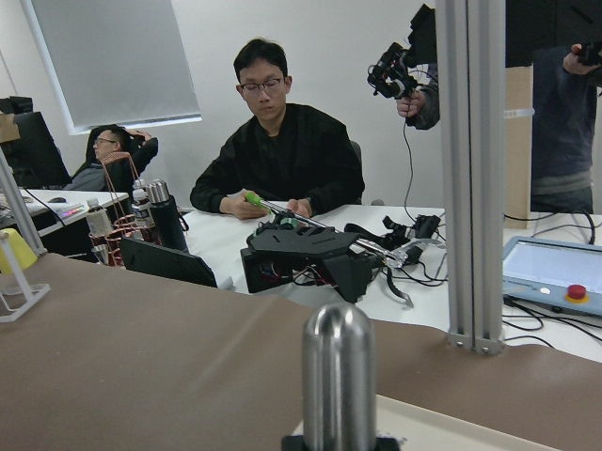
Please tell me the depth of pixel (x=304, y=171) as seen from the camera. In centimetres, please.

159.5 centimetres

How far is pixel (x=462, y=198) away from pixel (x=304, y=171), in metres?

1.116 metres

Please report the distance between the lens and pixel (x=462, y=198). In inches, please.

19.9 inches

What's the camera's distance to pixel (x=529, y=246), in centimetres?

96.3 centimetres

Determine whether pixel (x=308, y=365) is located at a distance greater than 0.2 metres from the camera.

no

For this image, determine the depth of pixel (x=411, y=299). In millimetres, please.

907 millimetres

